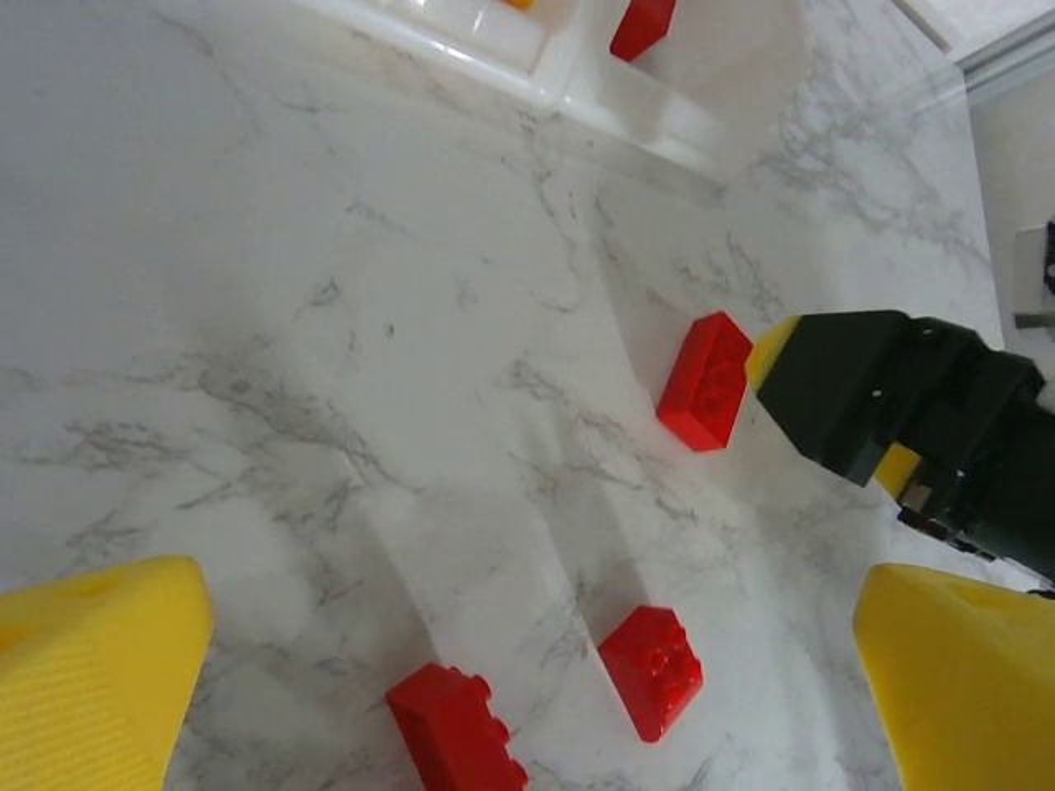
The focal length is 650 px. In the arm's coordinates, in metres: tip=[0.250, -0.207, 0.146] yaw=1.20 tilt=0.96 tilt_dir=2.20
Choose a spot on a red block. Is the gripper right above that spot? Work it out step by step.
Red block: at (650, 659)
Where the gripper would land: (269, 568)
Offset right in the picture: about 0.144 m
Offset up in the picture: about -0.035 m
Picture right, in the arm's axes = (cos(yaw), sin(yaw)) = (cos(1.20), sin(1.20)) = (0.362, 0.932)
Picture up, in the arm's axes = (-sin(yaw), cos(yaw)) = (-0.932, 0.362)
Move = offset right * picture right + offset up * picture up = 0.144 * (0.362, 0.932) + (-0.035) * (-0.932, 0.362) = (0.085, 0.122) m
Target = tip + move = (0.250, -0.207) + (0.085, 0.122) = (0.335, -0.085) m
Length of the move = sqrt(0.085^2 + 0.122^2) = 0.149 m
Lined up (within 0.02 m)? 0.149 >= 0.02, so no
